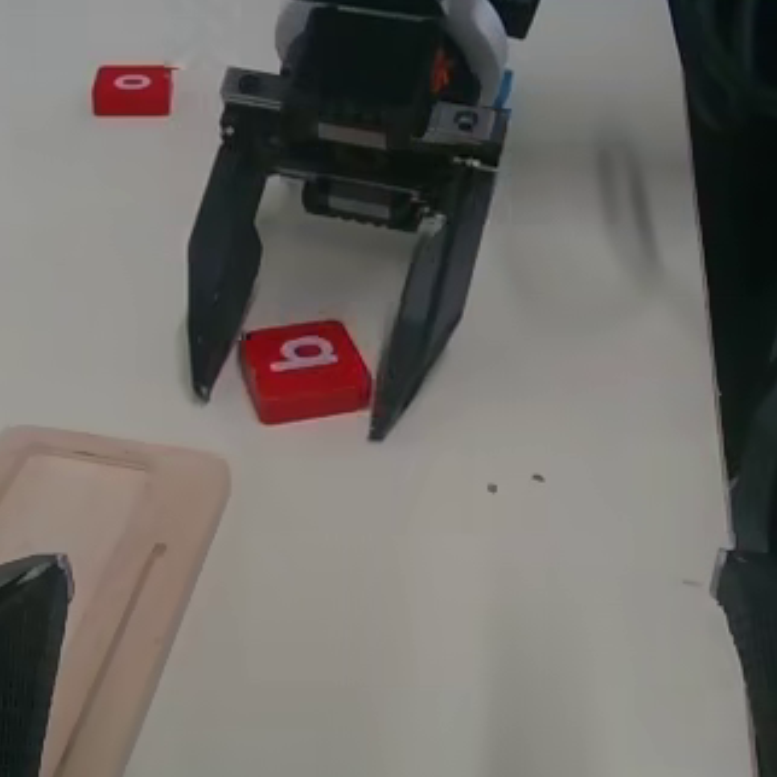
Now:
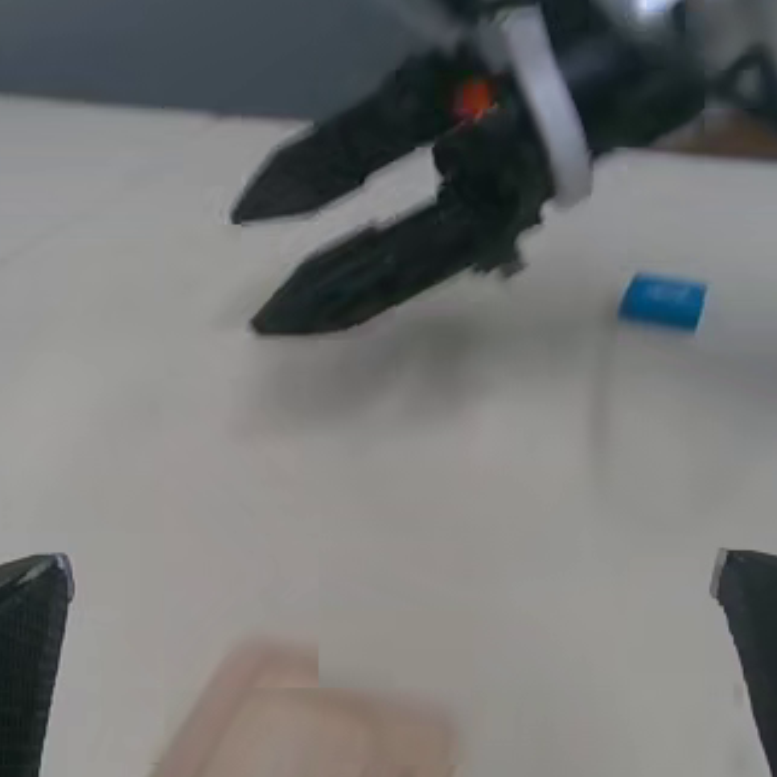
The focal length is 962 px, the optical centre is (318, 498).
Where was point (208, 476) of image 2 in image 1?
[6, 267]
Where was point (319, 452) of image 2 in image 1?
[120, 241]
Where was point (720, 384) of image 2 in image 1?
[517, 168]
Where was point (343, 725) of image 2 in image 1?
[129, 476]
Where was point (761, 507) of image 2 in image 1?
[541, 275]
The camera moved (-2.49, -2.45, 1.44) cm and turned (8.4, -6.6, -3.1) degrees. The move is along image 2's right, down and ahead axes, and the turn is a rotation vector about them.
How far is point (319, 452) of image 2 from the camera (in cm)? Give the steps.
Same point in image 1: (120, 241)
Lens distortion: small
With the camera's turn undone = (120, 241) rotated by (-8.4, 6.6, 3.1) degrees = (247, 383)
Shift in x = 247 - 319 = -72 px
Pixels from centre = 247 - 318 = -71 px
Depth = (focal length * move right - pixels from centre * move ahead) / shift = (962 * (-2.49) - (-71) * 1.44) / (-72) = (-2395.38 - (-102.24)) / (-72) = -2293.14 / (-72) = 31.8 cm
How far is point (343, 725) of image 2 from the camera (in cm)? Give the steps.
Same point in image 1: (129, 476)
Lens distortion: small
With the camera's turn undone = (129, 476) rotated by (-8.4, 6.6, 3.1) degrees = (239, 610)
Shift in y = 610 - 725 = -115 px
Pixels from centre = 610 - 498 = 112 px
Depth = (focal length * move down - pixels from centre * move ahead) / shift = (962 * (-2.45) - 112 * 1.44) / (-115) = (-2356.9 - 161.28) / (-115) = -2518.18 / (-115) = 21.9 cm
